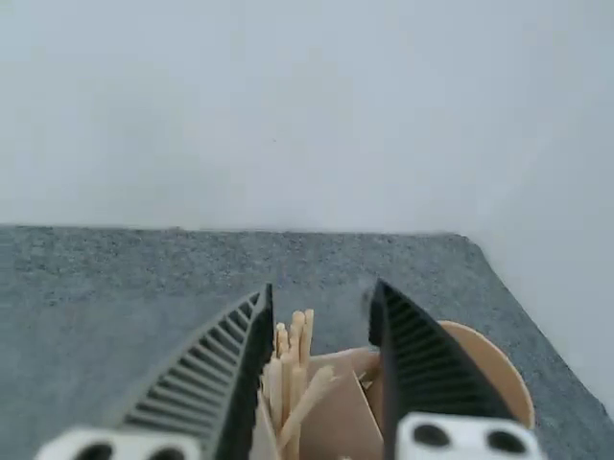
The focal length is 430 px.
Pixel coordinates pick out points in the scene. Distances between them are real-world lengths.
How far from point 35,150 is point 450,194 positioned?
0.544 meters

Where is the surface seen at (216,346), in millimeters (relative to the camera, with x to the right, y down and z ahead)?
(-20, 26, 99)

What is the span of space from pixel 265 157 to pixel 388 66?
159 millimetres

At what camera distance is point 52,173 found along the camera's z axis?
39.3 cm

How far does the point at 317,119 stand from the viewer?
45.9cm

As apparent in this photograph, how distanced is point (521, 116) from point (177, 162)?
469 mm

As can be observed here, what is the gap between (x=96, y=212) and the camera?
0.436 meters

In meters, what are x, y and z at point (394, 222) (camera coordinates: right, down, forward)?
(0.136, -0.013, 0.657)

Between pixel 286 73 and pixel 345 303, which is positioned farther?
pixel 345 303

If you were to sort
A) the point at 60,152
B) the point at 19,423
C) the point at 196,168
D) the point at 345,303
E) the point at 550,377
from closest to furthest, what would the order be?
the point at 19,423
the point at 60,152
the point at 196,168
the point at 345,303
the point at 550,377

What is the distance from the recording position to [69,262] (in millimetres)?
379

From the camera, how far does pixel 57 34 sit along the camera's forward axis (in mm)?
316

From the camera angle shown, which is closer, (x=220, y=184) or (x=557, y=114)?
(x=220, y=184)

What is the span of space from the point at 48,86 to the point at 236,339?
0.330m

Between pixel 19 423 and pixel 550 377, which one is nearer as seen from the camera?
pixel 19 423

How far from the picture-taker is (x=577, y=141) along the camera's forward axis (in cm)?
61.7

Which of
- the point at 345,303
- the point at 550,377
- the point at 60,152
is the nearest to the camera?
the point at 60,152

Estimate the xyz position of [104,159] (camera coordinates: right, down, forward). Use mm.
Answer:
(-186, -67, 402)

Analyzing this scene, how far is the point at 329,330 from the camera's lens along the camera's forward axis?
1.502 feet

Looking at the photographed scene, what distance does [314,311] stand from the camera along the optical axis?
467mm

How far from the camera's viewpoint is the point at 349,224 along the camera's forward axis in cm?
61.4

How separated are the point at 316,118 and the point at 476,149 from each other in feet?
0.912

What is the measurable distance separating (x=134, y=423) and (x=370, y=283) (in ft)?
1.578
